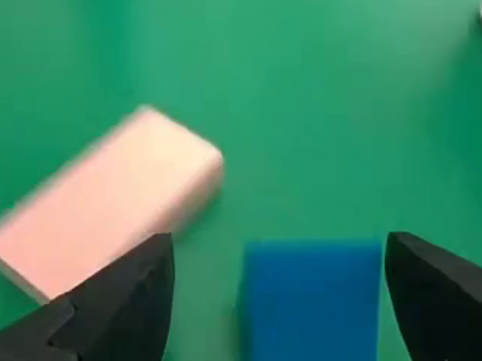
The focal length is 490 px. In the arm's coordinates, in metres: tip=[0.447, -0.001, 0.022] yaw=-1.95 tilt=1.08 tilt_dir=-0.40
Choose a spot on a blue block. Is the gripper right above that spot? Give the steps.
Blue block: at (312, 324)
Spot straight below the gripper: (276, 260)
Offset right in the image: about 0.009 m
Offset up in the image: about -0.012 m
Image right, in the arm's axes = (cos(yaw), sin(yaw)) = (cos(-1.95), sin(-1.95)) = (-0.370, -0.929)
Image up, in the arm's axes = (-sin(yaw), cos(yaw)) = (0.929, -0.370)
Move = offset right * image right + offset up * image up = 0.009 * (-0.370, -0.929) + (-0.012) * (0.929, -0.370) = (-0.014, -0.004) m
New position = tip + move = (0.447, -0.001) + (-0.014, -0.004) = (0.433, -0.005) m
Length of the move = sqrt((-0.014)^2 + (-0.004)^2) = 0.015 m
Lined up (within 0.02 m)? 0.015 < 0.02, so yes
